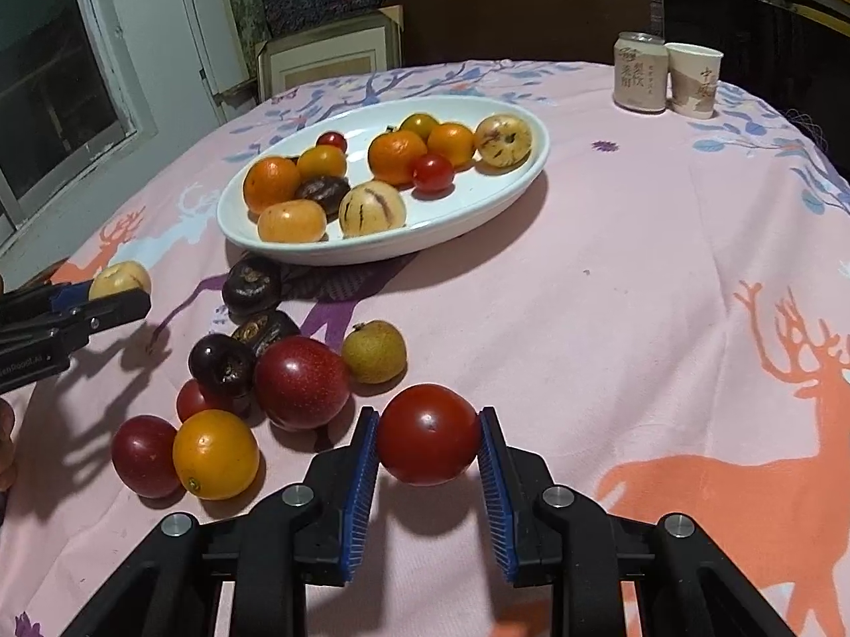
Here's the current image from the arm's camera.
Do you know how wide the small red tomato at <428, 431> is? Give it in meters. 0.029 meters.
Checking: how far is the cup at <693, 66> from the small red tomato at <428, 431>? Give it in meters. 0.474 meters.
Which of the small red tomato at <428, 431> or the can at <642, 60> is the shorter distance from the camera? The small red tomato.
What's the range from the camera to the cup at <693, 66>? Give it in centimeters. 31.7 centimeters.
